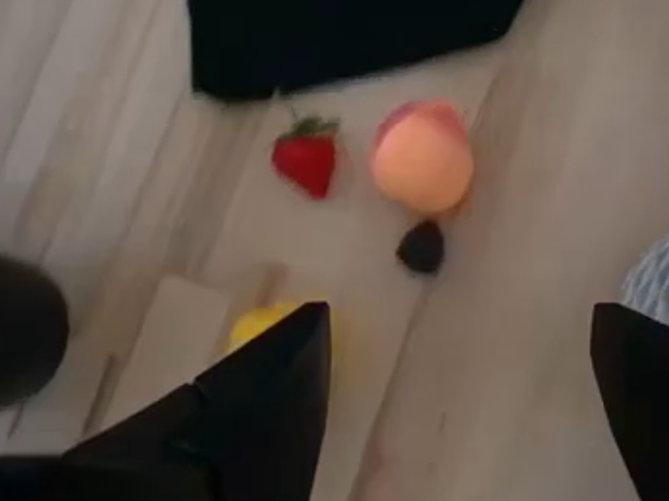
Q: Is distance camera to point 504,35 smaller than 13 cm? Return JSON.
A: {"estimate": false}
Q: Is distance camera to point 213,124 smaller than 70 cm? Return JSON.
A: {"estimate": true}
Q: Is distance camera to point 351,170 smaller than 82 cm? Return JSON.
A: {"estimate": true}
Q: Is distance camera to point 394,451 smaller than 40 cm? Return JSON.
A: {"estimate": true}
